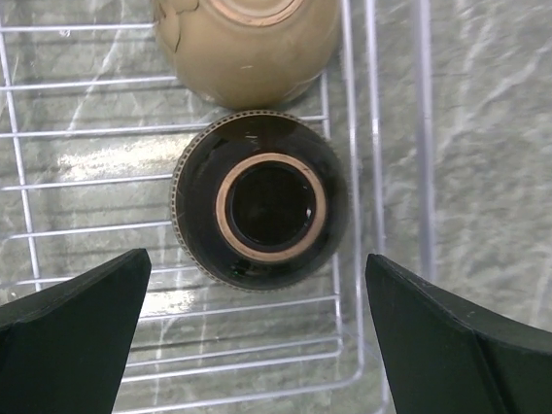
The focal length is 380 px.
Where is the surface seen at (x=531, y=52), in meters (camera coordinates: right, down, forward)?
(0.187, -0.113, 0.280)

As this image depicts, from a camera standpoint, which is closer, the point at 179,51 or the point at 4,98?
the point at 179,51

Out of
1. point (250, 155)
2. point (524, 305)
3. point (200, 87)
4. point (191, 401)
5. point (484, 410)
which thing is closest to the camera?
point (484, 410)

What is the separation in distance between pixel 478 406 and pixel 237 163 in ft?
0.46

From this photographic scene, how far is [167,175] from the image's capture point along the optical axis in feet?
0.85

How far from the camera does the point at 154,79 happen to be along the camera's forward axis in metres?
0.23

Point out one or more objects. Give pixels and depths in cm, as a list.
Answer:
- inverted dark brown bowl (261, 201): 18.5 cm
- tan bowl (249, 29): 18.0 cm

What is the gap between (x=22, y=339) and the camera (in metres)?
0.07

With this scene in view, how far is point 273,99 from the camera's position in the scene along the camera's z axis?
0.23m

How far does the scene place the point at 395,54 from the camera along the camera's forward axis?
0.882 feet

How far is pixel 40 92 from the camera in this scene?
0.24 m

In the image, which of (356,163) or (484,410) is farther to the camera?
(356,163)

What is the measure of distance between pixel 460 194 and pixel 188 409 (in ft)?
0.85

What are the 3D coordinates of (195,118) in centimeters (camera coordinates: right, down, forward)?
(-5.4, -6.0, 25.8)

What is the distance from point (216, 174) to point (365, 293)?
0.16m

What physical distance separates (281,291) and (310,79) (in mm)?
147

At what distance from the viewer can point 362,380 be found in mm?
292

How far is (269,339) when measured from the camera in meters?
0.28
